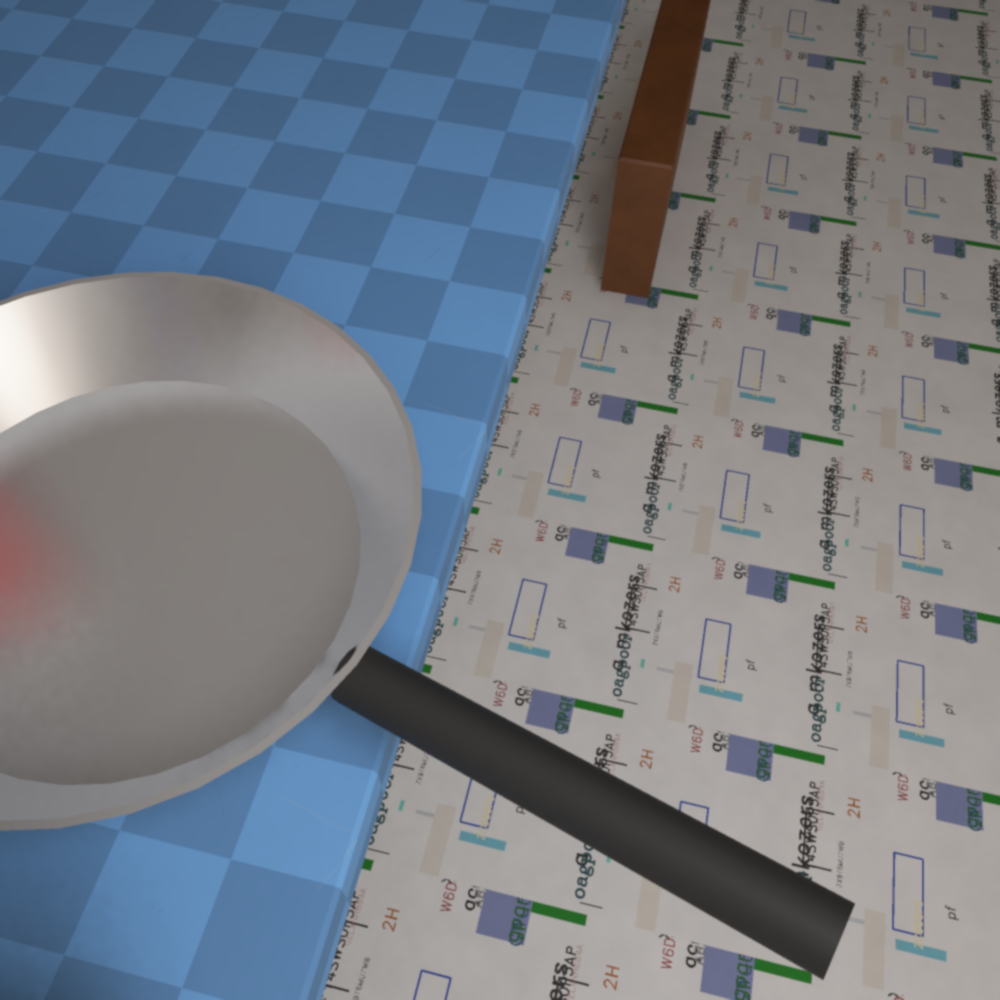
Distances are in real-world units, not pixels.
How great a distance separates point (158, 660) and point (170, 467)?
0.297 ft

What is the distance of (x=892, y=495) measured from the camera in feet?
4.770

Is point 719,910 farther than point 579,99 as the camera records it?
No

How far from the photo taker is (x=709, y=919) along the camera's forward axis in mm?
1127

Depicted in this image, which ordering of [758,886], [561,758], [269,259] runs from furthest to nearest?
1. [269,259]
2. [561,758]
3. [758,886]

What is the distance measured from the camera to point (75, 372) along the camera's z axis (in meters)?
0.442

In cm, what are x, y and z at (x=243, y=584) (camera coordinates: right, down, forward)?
(-10.2, 3.4, 39.4)

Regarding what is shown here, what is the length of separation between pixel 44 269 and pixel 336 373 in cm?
18.7

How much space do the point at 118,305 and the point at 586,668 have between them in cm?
95.5

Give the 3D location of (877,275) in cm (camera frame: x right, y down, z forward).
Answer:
(64.9, -38.6, 170.8)

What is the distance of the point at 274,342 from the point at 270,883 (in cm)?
22.2

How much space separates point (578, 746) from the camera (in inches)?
48.70

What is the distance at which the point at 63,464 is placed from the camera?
1.396 ft

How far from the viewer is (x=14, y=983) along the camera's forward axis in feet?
1.043

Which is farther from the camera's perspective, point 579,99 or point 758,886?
point 579,99

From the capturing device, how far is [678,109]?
1.521 meters

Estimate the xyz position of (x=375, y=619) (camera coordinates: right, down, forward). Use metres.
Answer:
(-0.043, 0.041, 0.343)

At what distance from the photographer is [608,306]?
1658 mm

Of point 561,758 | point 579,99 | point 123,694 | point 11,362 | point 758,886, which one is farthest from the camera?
point 579,99

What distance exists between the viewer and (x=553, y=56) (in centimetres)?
60.3

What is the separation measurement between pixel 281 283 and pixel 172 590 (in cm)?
17.6

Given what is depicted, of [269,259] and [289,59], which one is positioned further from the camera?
[289,59]

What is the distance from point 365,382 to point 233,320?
0.074m
